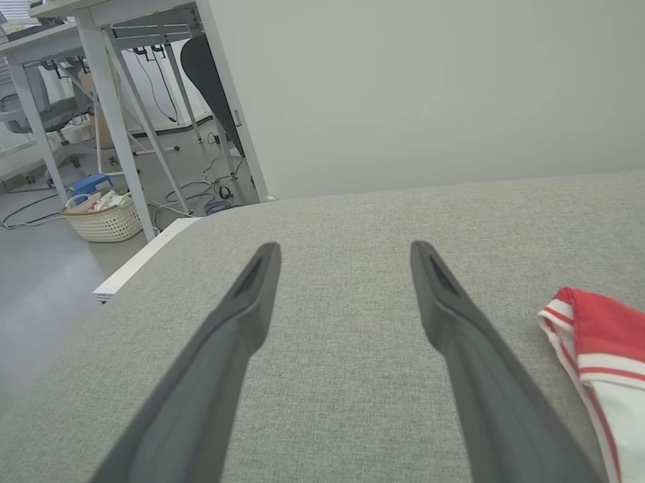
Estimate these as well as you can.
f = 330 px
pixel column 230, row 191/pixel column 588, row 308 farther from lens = Pixel column 230, row 191
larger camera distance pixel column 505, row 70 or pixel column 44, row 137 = Pixel column 44, row 137
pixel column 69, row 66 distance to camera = 2.12 m
